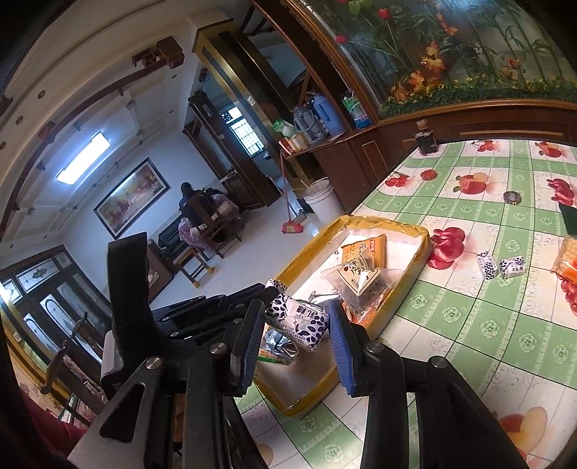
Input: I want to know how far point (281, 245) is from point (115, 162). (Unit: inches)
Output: Roughly 174.3 inches.
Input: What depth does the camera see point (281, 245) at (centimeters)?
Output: Approximately 241.2 centimeters.
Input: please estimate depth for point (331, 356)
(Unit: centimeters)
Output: I'd say 24.7 centimeters.
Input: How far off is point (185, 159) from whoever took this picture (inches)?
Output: Approximately 171.6 inches.
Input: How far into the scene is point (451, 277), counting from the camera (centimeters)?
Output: Close to 22.7 centimeters.
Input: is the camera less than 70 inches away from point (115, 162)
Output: no
